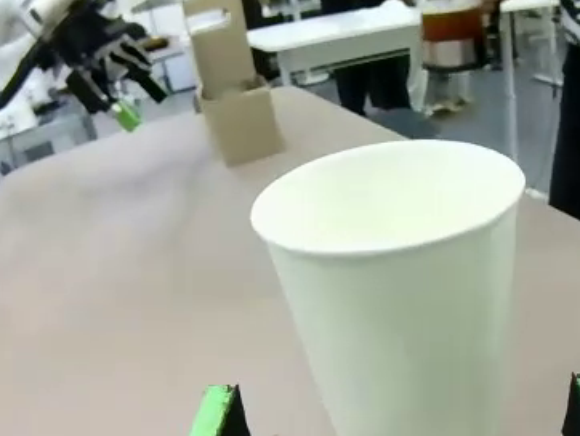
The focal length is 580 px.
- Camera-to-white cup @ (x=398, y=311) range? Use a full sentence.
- The depth at the white cup @ (x=398, y=311) is 162 millimetres.
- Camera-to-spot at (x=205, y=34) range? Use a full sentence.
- The depth at the spot at (x=205, y=34) is 786 millimetres.
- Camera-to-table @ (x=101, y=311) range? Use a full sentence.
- The depth at the table @ (x=101, y=311) is 493 millimetres.
